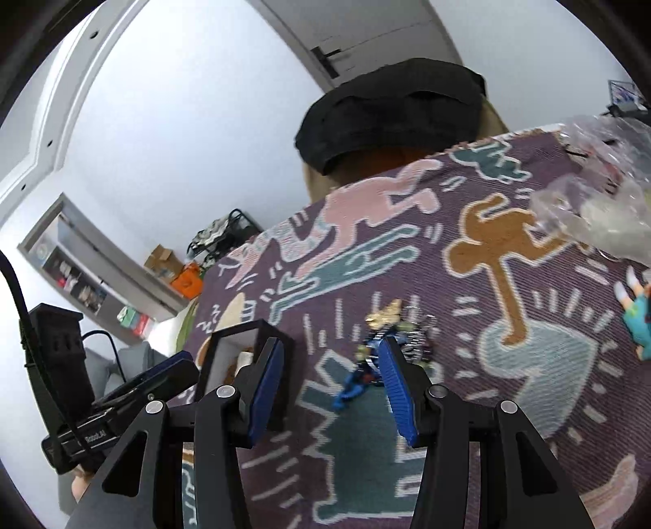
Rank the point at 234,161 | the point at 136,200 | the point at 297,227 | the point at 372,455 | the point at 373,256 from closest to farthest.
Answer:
the point at 372,455 < the point at 373,256 < the point at 297,227 < the point at 234,161 < the point at 136,200

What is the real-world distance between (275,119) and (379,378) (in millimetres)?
1621

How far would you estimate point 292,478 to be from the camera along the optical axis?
188 mm

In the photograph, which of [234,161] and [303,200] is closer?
[234,161]

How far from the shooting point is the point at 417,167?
34.5 centimetres

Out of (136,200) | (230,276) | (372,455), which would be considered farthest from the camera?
(136,200)

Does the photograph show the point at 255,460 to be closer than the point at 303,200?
Yes

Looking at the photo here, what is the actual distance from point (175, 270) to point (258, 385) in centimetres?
268.5

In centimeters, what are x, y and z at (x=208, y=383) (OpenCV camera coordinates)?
(-15.4, 13.1, 27.3)

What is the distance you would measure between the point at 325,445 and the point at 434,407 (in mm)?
174

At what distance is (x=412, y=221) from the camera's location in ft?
1.030

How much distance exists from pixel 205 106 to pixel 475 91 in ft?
5.218

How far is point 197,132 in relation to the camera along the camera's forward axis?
1335 mm

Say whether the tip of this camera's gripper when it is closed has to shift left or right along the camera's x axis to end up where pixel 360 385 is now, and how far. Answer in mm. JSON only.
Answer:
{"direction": "right", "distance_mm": 27}

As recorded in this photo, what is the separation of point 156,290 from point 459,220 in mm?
2997

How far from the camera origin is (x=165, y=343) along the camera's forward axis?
238.9 cm

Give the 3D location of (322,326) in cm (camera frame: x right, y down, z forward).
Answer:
(-0.8, 5.4, 29.2)

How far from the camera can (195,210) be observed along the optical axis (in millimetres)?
1835

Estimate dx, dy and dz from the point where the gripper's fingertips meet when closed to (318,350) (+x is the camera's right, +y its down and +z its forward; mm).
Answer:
(-14, 42, 144)

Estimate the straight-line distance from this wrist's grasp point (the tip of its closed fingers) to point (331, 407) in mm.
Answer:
127

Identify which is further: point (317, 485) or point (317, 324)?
point (317, 324)

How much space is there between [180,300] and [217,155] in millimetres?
1791

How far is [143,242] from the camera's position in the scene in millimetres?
2089

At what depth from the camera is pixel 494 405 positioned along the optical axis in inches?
5.67

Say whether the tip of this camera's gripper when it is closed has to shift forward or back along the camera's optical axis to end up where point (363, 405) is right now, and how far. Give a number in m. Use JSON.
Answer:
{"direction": "forward", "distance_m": 0.077}

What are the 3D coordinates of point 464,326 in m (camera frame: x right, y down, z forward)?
(0.120, 0.041, 0.199)

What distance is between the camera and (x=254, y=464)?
0.217 metres
